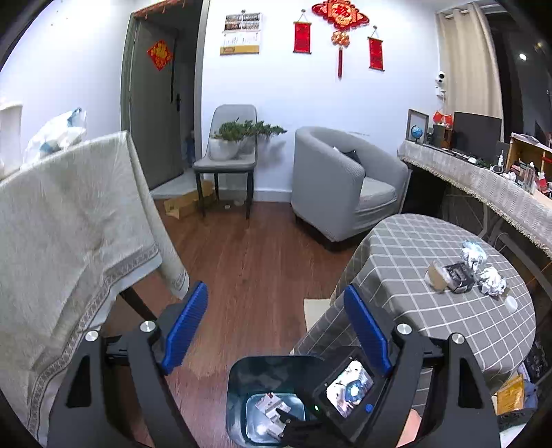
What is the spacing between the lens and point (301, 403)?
49.3 cm

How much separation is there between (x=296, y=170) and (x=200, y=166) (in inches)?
23.81

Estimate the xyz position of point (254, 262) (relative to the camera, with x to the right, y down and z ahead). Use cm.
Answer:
(-10.9, 18.1, 112.1)

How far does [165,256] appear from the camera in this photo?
45.0 centimetres

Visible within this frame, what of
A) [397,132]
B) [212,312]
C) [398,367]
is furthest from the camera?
[397,132]

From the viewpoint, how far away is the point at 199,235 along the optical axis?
1325mm

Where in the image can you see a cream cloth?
[69, 214]

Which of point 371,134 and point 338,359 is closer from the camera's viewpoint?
point 338,359

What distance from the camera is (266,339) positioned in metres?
0.72

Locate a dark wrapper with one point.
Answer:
(457,275)

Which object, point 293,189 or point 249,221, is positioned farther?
point 249,221

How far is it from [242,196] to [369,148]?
3.666 ft

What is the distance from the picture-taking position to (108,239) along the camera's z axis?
0.29 m

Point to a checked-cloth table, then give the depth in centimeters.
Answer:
(414, 248), 36.4 centimeters

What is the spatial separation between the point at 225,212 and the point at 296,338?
116.0 cm

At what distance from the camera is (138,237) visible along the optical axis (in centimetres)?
35.2

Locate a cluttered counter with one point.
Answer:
(483, 175)

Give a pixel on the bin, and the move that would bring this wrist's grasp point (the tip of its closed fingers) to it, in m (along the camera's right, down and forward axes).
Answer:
(241, 379), offset (-0.082, 0.341, 0.296)

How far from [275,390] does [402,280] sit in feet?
1.74

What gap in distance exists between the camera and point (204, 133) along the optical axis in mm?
1572

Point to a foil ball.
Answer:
(474,253)

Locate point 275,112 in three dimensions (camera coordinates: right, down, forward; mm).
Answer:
(4, -902, 1483)

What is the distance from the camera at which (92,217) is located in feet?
0.82
